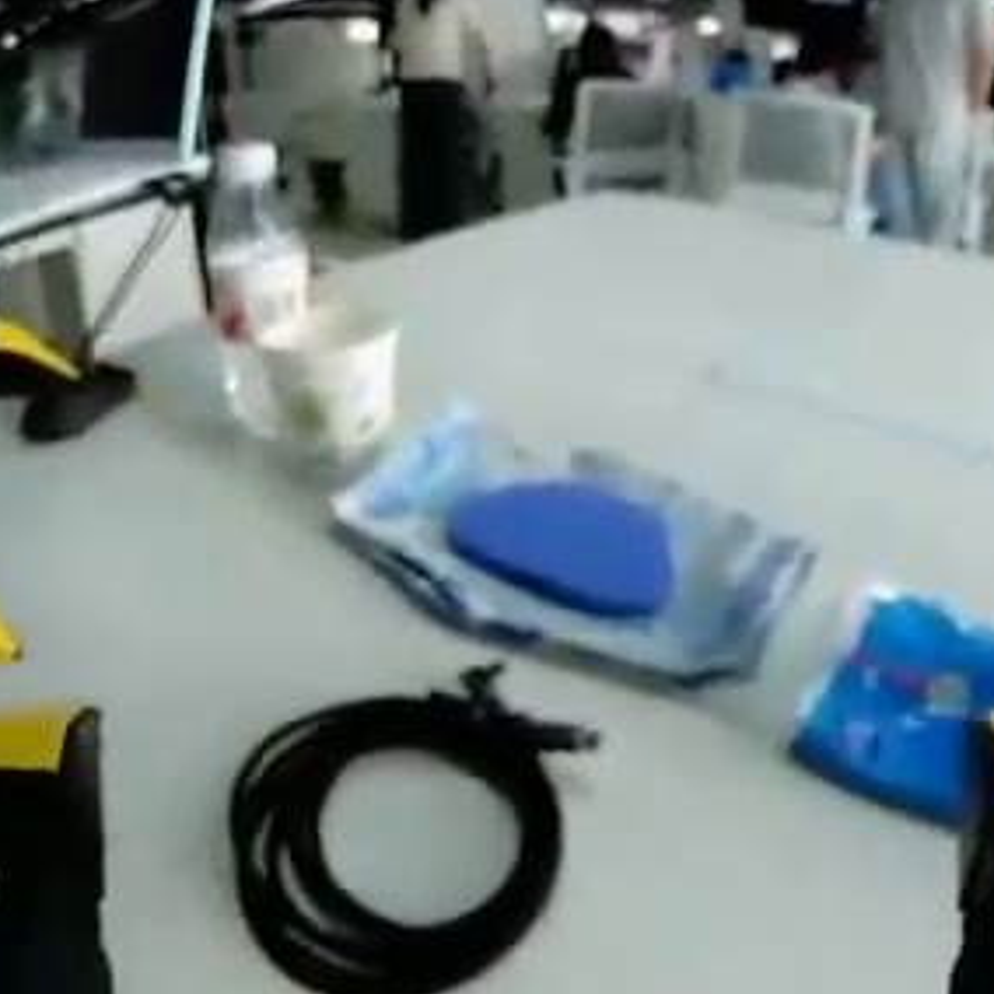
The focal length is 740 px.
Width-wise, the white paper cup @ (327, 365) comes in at 6.7 cm.
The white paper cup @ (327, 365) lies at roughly 36.2 cm from the camera.
